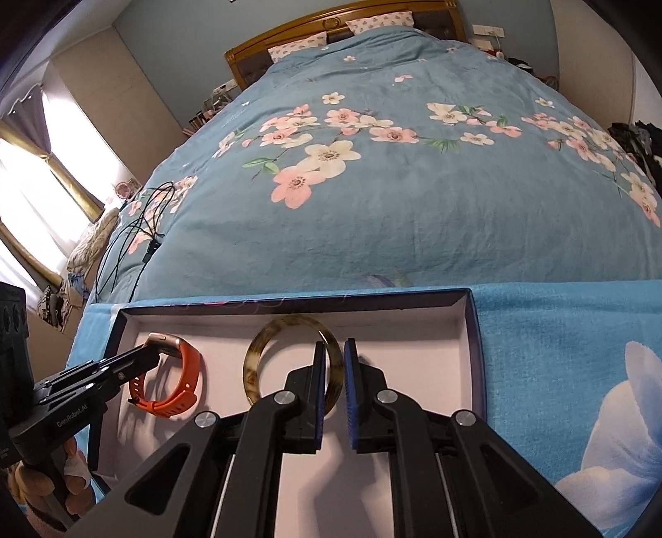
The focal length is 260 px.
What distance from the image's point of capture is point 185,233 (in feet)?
1.25

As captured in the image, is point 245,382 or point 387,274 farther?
point 387,274

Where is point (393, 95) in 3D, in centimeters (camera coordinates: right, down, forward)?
(16.3, -50.6, 52.1)

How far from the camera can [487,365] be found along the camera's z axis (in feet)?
0.34

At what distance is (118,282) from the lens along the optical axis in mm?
525

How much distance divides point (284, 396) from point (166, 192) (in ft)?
3.10

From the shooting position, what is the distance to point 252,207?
0.34m

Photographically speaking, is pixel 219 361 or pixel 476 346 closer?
pixel 476 346

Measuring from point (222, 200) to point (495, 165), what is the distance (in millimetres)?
420

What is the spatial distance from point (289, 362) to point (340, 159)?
30.3 centimetres

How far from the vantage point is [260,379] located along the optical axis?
14.0 centimetres

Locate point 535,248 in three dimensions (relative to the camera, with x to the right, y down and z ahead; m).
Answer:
(0.221, -0.041, 0.209)

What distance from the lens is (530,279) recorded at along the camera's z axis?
0.20 m

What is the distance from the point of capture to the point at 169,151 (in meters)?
1.92

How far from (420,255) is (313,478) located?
0.23 meters

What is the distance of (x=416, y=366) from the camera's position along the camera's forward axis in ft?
0.39

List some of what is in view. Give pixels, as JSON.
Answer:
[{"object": "bangle", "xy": [289, 360]}, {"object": "watch", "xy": [173, 385]}]

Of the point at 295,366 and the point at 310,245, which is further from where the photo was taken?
the point at 310,245
